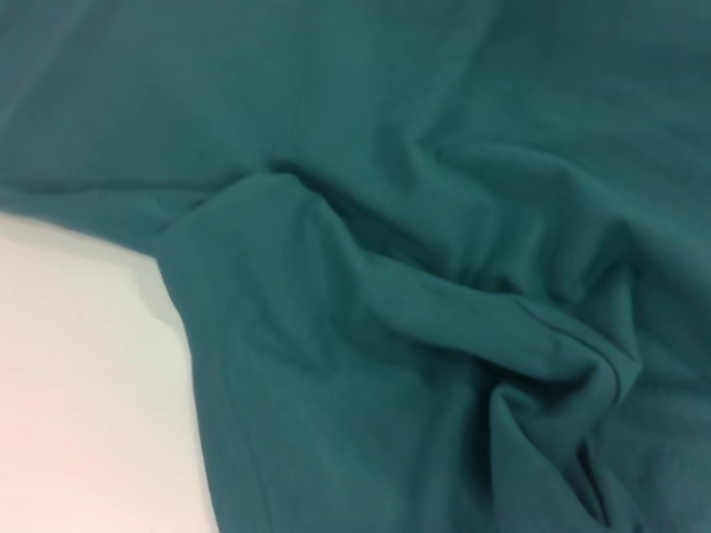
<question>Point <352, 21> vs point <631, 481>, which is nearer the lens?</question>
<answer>Point <631, 481></answer>
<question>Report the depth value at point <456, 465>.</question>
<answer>Approximately 230 millimeters</answer>
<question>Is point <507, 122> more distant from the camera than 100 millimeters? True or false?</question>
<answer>True</answer>
